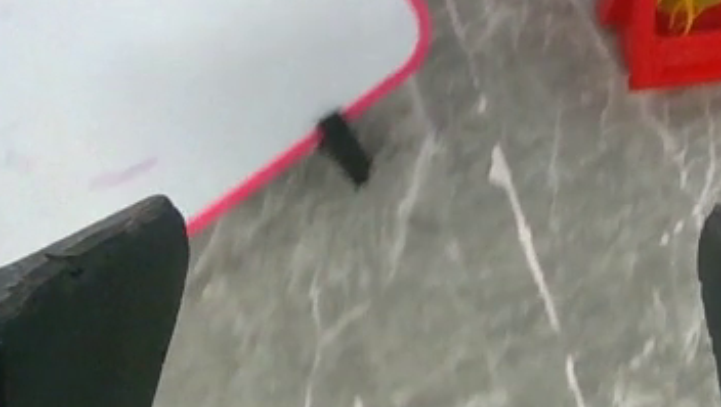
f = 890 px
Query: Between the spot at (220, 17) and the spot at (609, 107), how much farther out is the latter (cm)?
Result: 7.5
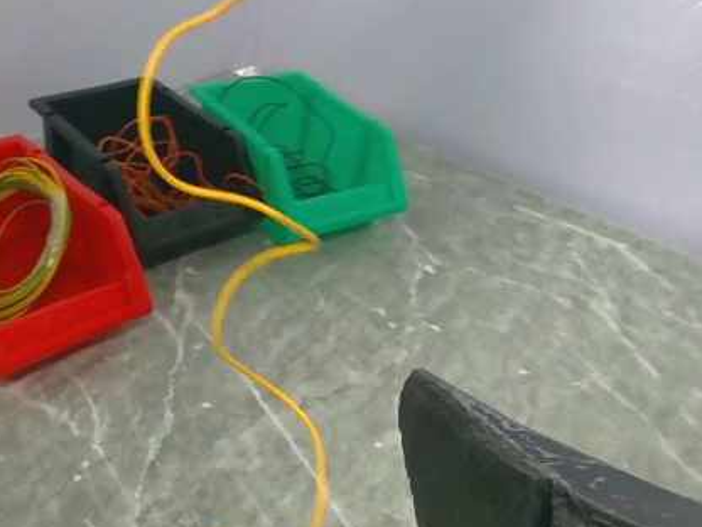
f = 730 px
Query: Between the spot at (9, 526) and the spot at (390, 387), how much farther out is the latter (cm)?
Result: 14.3
